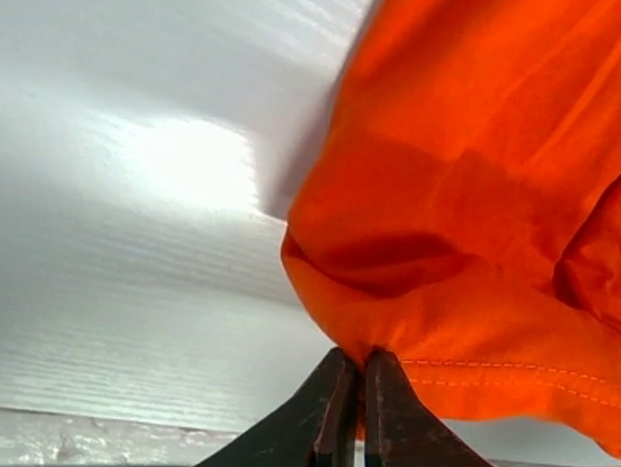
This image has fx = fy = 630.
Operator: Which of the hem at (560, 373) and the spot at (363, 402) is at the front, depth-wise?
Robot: spot at (363, 402)
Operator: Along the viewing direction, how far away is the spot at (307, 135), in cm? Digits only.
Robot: 18.5
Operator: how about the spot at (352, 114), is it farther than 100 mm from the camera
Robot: Yes
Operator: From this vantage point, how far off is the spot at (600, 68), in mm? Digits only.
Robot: 191
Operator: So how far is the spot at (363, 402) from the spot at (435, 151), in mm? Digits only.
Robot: 91
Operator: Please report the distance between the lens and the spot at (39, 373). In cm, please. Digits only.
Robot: 21.1
